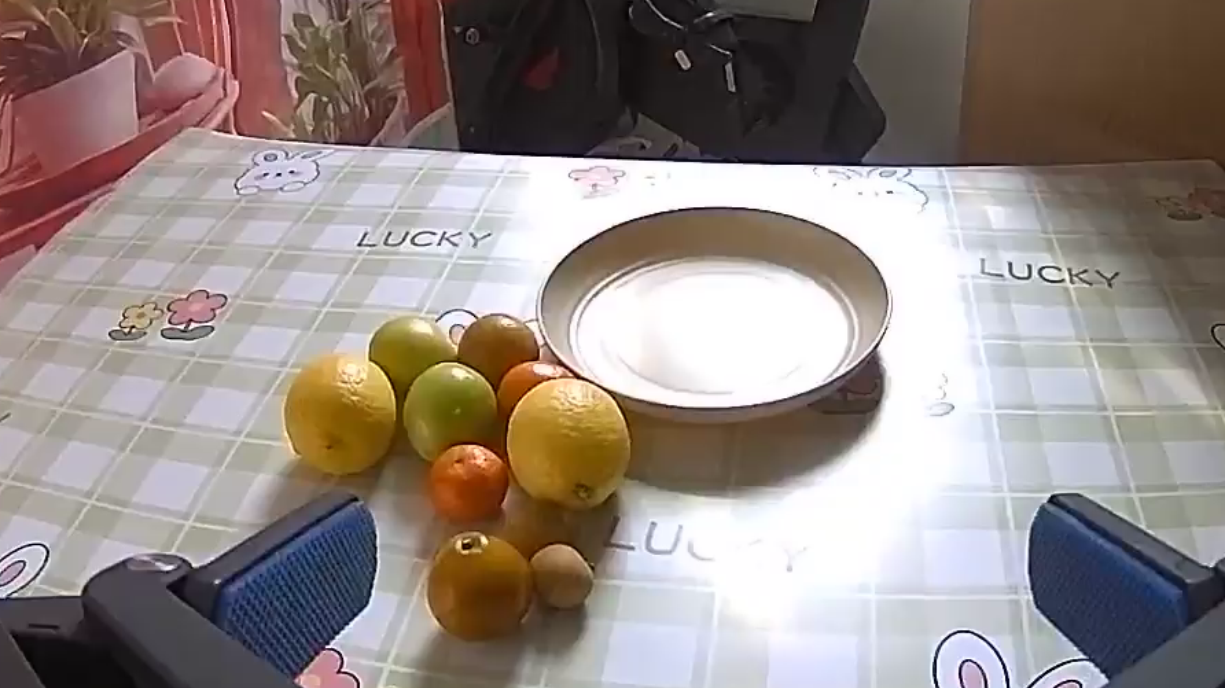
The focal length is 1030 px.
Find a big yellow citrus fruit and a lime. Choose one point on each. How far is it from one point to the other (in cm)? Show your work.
Big yellow citrus fruit: pixel (563, 431), depth ≈ 43.0 cm
Lime: pixel (448, 407), depth ≈ 46.3 cm
Offset in the image plane ≈ 5.9 cm
Depth offset = 46.3 − 43.0 = 3.3 cm
Total distance = √(offset in the image plane² + depth offset²) = √(5.9² + 3.3²) = 6.8 cm
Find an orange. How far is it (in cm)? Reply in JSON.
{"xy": [479, 580], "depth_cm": 38.0}
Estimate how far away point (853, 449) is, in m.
0.481
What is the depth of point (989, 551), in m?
0.422
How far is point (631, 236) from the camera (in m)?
0.613
